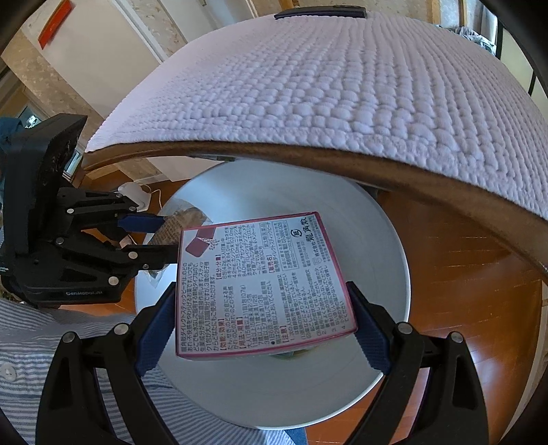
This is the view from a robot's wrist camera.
Give the depth of the spot at pixel <346, 328> relative to the camera. Measure in centimetres. Answer in a sentence. The range from the camera to the spot at pixel <346, 328> is 8.4 centimeters.
Estimate depth: the spot at pixel <234, 206>. Measure in centimetres. Answer in a sentence. From the lens, the spot at pixel <234, 206> is about 26.0 centimeters away.
Along the viewing direction, how far away is the spot at pixel <211, 211> (centimetres)? Answer in a sentence. The distance between the camera and the spot at pixel <211, 211> comes out to 25.6 centimeters.
Please report the distance between the lens and the spot at pixel <96, 270>. Measure in centimetres. Answer in a sentence. The distance between the lens and the spot at pixel <96, 270> is 9.8 centimeters.
Is the spot at pixel <430, 306> located more distant from the camera compared to the spot at pixel <378, 185>? (yes/no) yes
